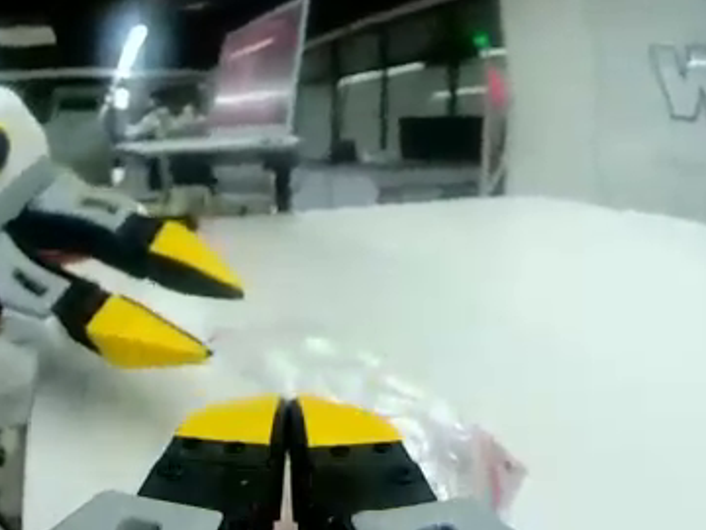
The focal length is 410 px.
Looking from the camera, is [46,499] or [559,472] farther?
[559,472]

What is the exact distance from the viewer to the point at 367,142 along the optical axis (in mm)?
4330

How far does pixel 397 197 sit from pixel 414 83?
195.6cm

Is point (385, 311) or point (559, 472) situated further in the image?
point (385, 311)

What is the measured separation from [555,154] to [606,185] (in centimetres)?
45.7

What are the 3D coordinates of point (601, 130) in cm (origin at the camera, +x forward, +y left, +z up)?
(253.0, -185.5, 87.1)

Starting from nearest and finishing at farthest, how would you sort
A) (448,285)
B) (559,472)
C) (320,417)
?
1. (320,417)
2. (559,472)
3. (448,285)

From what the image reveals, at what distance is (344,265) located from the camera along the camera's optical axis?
1.439 ft

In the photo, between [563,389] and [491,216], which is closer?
[563,389]

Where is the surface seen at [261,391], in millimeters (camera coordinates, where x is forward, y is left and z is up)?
(205, 45, -67)

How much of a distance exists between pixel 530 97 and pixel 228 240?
115.00 inches

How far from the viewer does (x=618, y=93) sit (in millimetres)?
2389

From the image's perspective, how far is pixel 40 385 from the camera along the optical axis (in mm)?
164

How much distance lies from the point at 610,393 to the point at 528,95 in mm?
3089

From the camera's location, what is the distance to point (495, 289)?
0.38 meters

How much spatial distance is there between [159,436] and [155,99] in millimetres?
4734

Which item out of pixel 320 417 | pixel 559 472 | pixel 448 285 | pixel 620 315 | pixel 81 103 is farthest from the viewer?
pixel 81 103

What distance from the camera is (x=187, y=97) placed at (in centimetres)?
404.5

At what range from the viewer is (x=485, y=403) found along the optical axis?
7.94 inches

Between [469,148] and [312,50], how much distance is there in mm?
2493

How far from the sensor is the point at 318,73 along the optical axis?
4.48 metres

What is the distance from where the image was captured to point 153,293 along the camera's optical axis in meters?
0.32

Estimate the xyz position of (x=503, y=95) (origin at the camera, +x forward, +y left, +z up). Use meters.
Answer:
(2.855, -1.197, 1.235)
